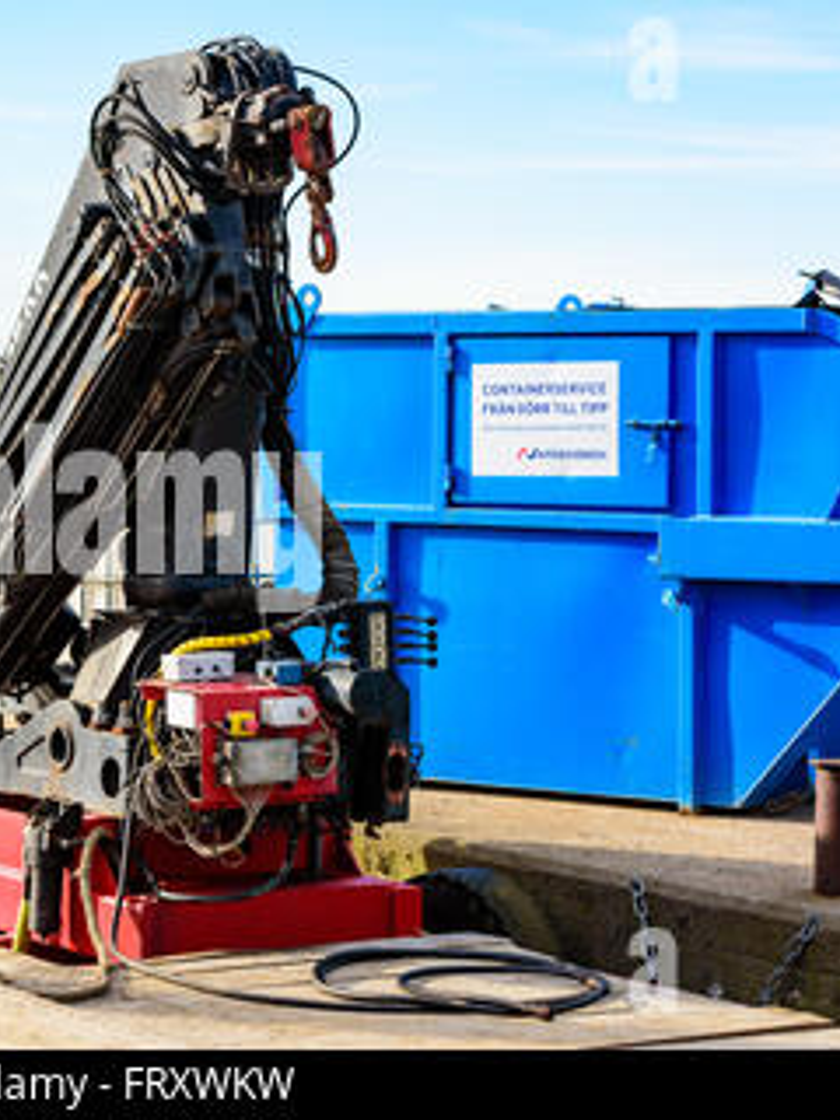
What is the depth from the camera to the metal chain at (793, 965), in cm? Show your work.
Edges: (818, 916), (768, 1005)
True span across the view ~ 38.9 cm
Span in pixels = sqrt((818 - 768)**2 + (1005 - 916)**2) = 102 px
Focal length ~ 2290 px
Distance = focal length * true span / span in pixels = 2290 * 38.9 / 102 = 873.3 cm
